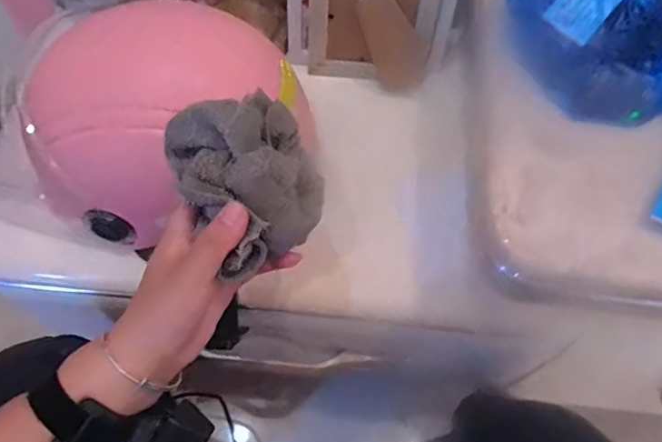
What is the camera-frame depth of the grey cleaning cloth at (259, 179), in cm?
32.8
